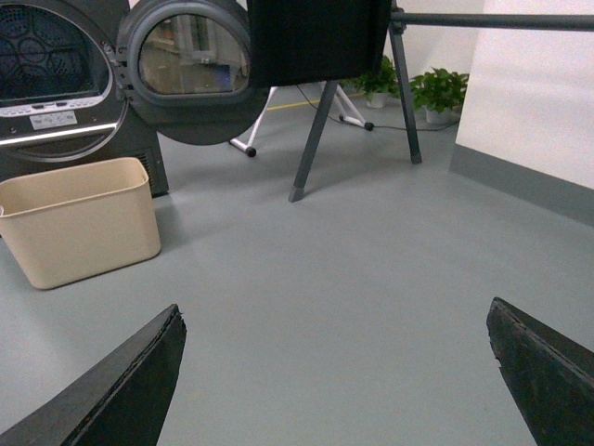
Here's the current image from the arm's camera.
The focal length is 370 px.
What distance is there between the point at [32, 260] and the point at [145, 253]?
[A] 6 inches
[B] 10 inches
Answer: B
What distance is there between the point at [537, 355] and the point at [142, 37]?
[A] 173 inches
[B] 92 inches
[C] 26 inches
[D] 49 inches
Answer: D
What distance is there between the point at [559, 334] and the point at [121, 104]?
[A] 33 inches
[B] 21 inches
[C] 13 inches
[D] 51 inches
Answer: D
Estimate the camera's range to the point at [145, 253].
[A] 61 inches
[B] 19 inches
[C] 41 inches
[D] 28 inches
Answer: C
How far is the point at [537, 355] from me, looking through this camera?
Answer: 3 inches.
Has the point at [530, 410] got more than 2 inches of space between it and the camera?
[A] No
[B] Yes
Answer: B
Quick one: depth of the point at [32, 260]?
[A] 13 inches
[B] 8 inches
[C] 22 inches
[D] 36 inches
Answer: D
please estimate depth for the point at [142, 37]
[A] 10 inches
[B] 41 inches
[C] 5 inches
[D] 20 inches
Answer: B
